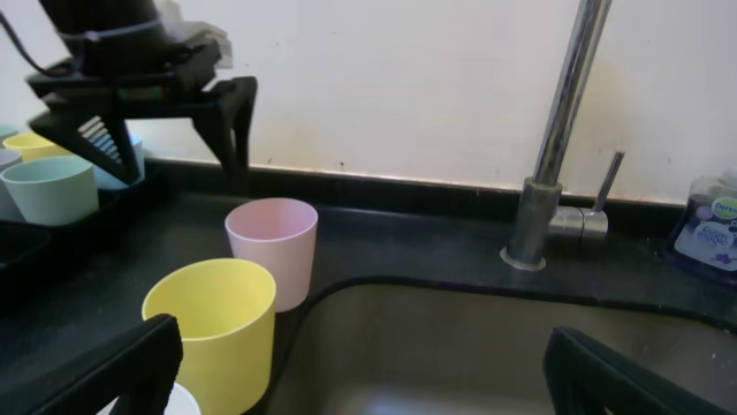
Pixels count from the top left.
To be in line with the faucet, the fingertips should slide eighteen centimetres right.
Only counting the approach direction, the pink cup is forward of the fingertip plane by sixteen centimetres.
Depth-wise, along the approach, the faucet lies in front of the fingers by twenty-six centimetres.
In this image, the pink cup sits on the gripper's left.
